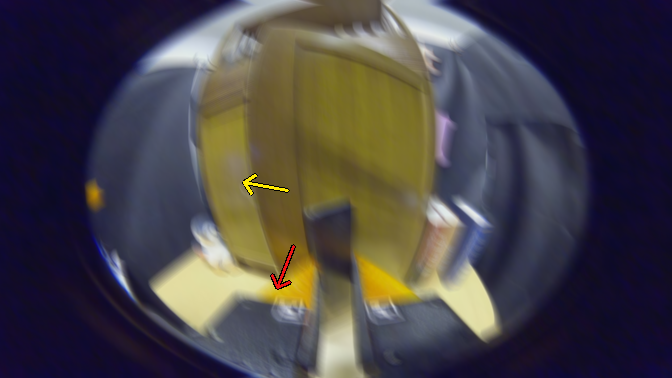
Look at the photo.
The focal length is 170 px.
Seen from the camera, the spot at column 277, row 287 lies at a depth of 3.4 inches.
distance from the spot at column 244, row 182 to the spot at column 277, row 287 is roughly 11.9 inches
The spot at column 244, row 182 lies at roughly 12.8 inches from the camera.
